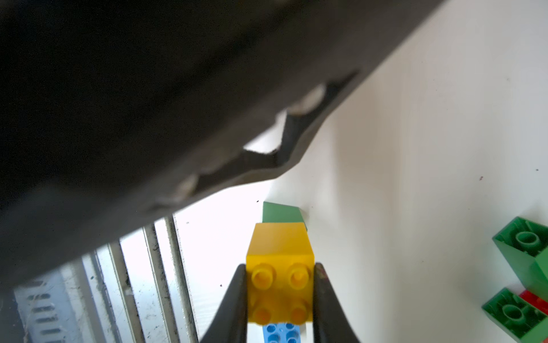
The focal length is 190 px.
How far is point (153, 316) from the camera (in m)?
0.170
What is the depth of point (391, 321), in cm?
19.8
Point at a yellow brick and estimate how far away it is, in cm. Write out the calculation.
Position in the image: (280, 255)
Endpoints: (247, 274), (313, 273)
Size in the image = √((313 − 247)² + (274 − 273)²) = 66 px
True size ≈ 3.0 cm
Depth = focal length × true size ÷ size in the image = 190 × 3.0 ÷ 66 = 8.6 cm
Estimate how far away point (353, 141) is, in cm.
16.1
